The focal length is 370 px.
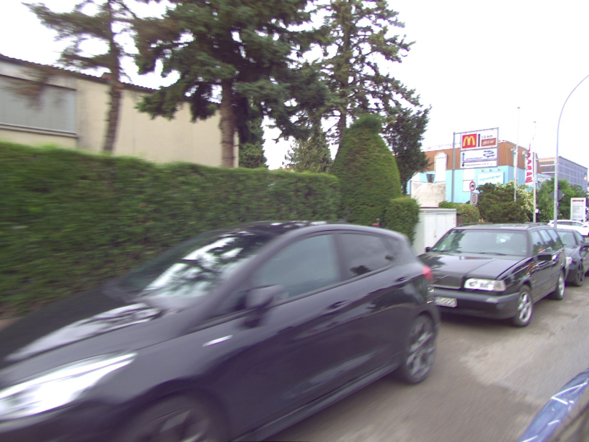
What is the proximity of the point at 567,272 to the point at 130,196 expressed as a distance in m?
8.27

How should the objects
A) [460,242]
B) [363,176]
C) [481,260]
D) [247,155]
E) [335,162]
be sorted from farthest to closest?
1. [247,155]
2. [335,162]
3. [363,176]
4. [460,242]
5. [481,260]

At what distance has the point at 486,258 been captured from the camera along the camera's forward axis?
5.67m

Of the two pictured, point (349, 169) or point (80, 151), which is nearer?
point (80, 151)

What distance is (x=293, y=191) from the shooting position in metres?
7.12

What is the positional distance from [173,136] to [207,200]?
10669 millimetres

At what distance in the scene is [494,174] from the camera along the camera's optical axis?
47.8m

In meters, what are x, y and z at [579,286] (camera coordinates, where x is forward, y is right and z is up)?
(8.64, 6.34, -1.41)

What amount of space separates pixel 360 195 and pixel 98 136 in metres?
9.97

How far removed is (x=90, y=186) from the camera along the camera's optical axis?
466 cm

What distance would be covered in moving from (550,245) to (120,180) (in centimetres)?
706

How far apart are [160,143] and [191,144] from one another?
4.79 ft

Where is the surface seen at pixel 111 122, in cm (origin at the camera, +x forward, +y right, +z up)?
(706, -366, 188)

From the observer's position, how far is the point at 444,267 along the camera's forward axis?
17.9 feet

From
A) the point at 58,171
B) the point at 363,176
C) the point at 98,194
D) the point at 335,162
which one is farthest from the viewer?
the point at 335,162

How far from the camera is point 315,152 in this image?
121ft

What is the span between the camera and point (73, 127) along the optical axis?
1272 cm

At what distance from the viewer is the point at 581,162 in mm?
75150

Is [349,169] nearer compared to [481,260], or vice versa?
[481,260]

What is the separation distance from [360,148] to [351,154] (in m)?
0.28

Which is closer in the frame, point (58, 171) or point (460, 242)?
point (58, 171)

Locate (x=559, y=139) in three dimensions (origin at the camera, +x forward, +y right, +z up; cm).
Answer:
(2198, 1513, 452)

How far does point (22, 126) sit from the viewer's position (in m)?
11.6
